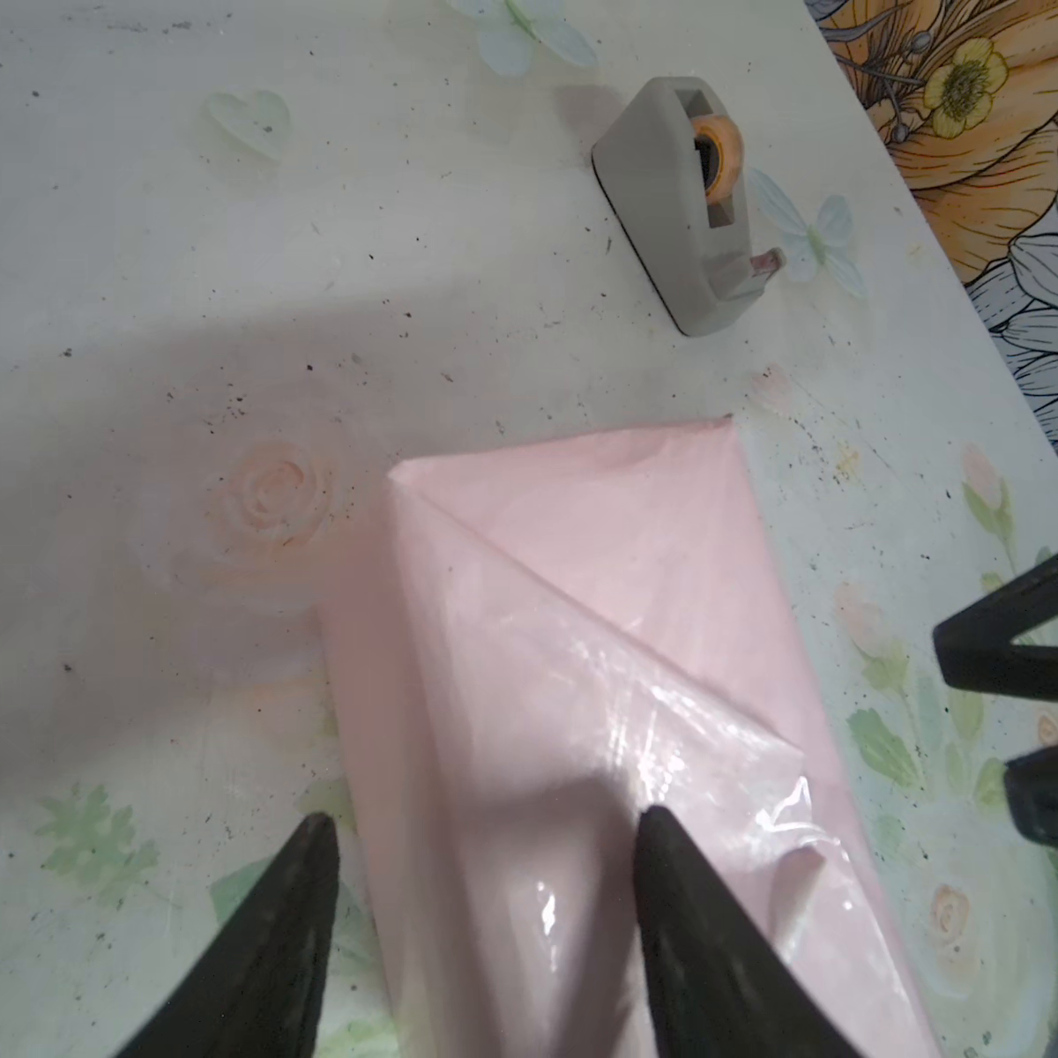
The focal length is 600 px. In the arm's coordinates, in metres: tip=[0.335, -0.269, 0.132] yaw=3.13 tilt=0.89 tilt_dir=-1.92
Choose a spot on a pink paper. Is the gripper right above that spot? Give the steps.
Pink paper: at (571, 666)
Where the gripper would land: (483, 852)
Offset right in the picture ≈ 0.012 m
Offset up in the picture ≈ 0.026 m
Picture right, in the arm's axes = (cos(yaw), sin(yaw)) = (cos(3.13), sin(3.13)) = (-1.000, 0.012)
Picture up, in the arm's axes = (-sin(yaw), cos(yaw)) = (-0.012, -1.000)
Move = offset right × picture right + offset up × picture up = 0.012 × (-1.000, 0.012) + 0.026 × (-0.012, -1.000) = (-0.012, -0.026) m
Goal = tip + move = (0.335, -0.269) + (-0.012, -0.026) = (0.323, -0.295) m
Length of the move = √((-0.012)² + (-0.026)²) = 0.029 m
Lined up (within 0.02 m)? 0.029 ≥ 0.02, so no
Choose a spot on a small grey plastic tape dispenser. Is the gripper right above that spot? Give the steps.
Small grey plastic tape dispenser: at (671, 152)
Where the gripper would land: (483, 852)
Offset right in the picture ≈ 0.134 m
Offset up in the picture ≈ 0.278 m
Picture right, in the arm's axes = (cos(yaw), sin(yaw)) = (cos(3.13), sin(3.13)) = (-1.000, 0.012)
Picture up, in the arm's axes = (-sin(yaw), cos(yaw)) = (-0.012, -1.000)
Move = offset right × picture right + offset up × picture up = 0.134 × (-1.000, 0.012) + 0.278 × (-0.012, -1.000) = (-0.137, -0.276) m
Goal = tip + move = (0.335, -0.269) + (-0.137, -0.276) = (0.198, -0.545) m
Length of the move = √((-0.137)² + (-0.276)²) = 0.308 m
Lined up (within 0.02 m)? 0.308 ≥ 0.02, so no
